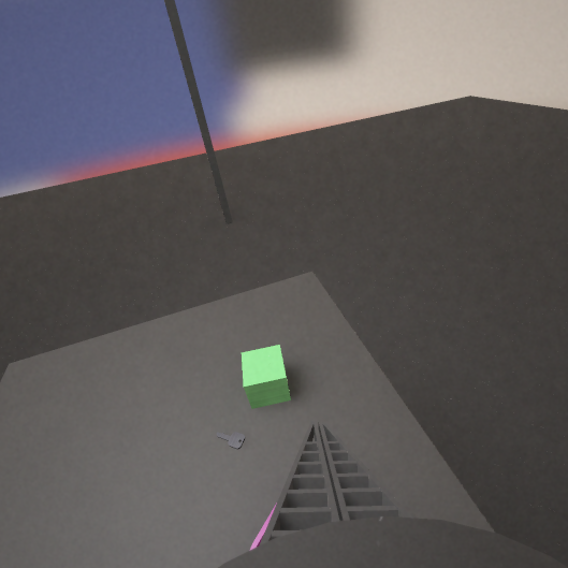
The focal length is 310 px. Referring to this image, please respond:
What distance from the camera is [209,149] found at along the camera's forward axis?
214.5 cm

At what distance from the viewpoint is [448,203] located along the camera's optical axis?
90.78 inches

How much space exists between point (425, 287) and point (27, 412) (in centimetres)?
164.7

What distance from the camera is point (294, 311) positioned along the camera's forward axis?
1.916 ft

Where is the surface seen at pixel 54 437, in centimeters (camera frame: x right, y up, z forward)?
(-33.3, -22.3, 44.9)

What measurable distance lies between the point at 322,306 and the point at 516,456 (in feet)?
3.075

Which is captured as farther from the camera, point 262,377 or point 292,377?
point 292,377

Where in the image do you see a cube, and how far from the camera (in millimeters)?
(264, 377), 412 millimeters

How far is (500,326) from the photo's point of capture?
137.1cm

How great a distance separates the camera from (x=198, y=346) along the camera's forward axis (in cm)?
54.9

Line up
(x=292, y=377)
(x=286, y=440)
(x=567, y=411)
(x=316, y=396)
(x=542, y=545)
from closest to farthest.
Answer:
1. (x=286, y=440)
2. (x=316, y=396)
3. (x=292, y=377)
4. (x=542, y=545)
5. (x=567, y=411)

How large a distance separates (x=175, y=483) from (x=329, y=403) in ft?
0.720

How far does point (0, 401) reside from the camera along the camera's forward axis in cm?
51.3

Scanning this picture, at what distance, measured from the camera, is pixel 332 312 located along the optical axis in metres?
0.569

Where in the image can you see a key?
[233, 439]

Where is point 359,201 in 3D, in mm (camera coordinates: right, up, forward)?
(622, 679, 2521)

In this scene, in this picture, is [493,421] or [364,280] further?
[364,280]

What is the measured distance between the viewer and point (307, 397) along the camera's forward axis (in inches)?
17.46

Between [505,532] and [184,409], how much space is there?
994mm
